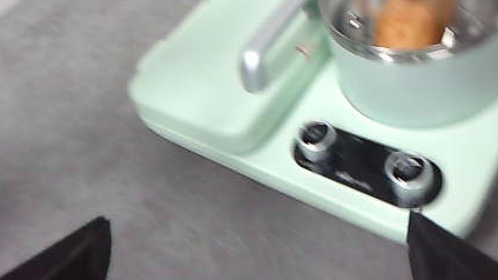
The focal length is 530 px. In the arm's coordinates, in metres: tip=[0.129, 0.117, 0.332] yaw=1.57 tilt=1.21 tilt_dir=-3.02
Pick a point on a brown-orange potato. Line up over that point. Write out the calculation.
Brown-orange potato: pixel (411, 20)
Where the gripper would land: below the picture
Error right in the picture ≈ 0.075 m
Error up in the picture ≈ 0.293 m
Picture right, in the arm's axes = (cos(yaw), sin(yaw)) = (cos(1.57), sin(1.57)) = (0.001, 1.000)
Picture up, in the arm's axes = (-sin(yaw), cos(yaw)) = (-1.000, 0.001)
Move = error right × picture right + error up × picture up = 0.075 × (0.001, 1.000) + 0.293 × (-1.000, 0.001) = (-0.293, 0.075) m
Target = tip + move = (0.129, 0.117) + (-0.293, 0.075) = (-0.164, 0.192) m
Distance to move = √((-0.293)² + 0.075²) = 0.302 m
Lined up to begin with (within 0.02 m)? 0.302 ≥ 0.02, so no
